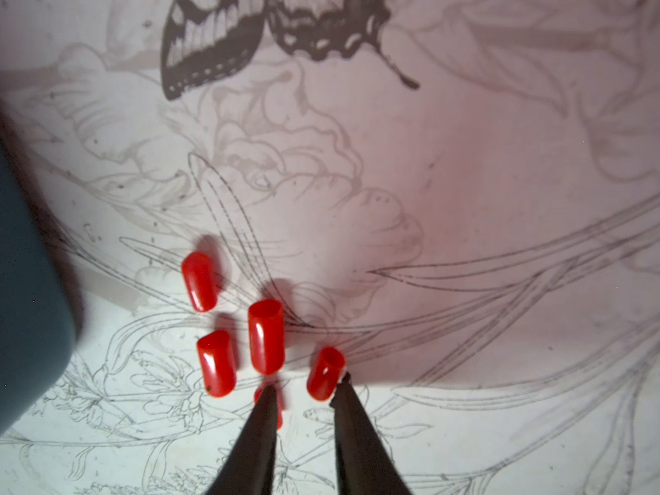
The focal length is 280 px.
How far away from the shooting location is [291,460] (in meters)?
0.125

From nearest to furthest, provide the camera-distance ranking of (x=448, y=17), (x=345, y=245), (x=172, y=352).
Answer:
(x=448, y=17) → (x=345, y=245) → (x=172, y=352)

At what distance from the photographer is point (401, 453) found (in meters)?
0.114

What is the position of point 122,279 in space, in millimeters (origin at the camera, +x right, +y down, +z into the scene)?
(-78, 11, 98)

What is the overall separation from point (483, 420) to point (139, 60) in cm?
15.1

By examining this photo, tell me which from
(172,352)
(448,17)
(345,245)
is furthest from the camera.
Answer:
(172,352)

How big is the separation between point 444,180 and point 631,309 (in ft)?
0.200

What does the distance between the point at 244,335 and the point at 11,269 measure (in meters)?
0.075

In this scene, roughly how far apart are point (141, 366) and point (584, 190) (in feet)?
0.528

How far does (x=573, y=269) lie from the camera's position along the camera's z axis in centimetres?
8.0

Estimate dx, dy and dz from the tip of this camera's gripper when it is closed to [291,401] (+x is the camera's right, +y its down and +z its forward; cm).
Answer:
(-0.8, 0.8, 1.5)

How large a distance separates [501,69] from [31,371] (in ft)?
0.531

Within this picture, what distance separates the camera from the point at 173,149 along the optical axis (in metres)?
0.078

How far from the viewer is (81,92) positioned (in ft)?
0.246

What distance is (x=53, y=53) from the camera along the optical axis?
72 millimetres

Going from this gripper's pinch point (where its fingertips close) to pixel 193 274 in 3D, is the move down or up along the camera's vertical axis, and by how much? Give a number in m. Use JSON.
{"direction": "up", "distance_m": 0.041}

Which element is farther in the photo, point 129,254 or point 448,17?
point 129,254

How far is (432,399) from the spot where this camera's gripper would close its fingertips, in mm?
44

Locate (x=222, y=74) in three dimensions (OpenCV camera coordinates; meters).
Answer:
(-0.028, -0.043, 0.070)

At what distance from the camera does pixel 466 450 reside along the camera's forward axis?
0.358 feet

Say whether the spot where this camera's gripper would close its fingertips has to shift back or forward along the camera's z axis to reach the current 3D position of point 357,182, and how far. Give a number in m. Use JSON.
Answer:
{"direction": "back", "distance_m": 0.019}

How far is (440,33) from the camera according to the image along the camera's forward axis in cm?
6.3

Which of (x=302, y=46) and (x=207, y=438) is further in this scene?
(x=207, y=438)

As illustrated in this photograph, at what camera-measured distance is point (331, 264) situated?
0.285 ft

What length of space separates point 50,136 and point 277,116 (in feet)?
0.249

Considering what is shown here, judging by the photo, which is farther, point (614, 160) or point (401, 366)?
point (401, 366)

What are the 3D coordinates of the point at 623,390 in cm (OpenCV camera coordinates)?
(8.7, 4.0, 9.2)
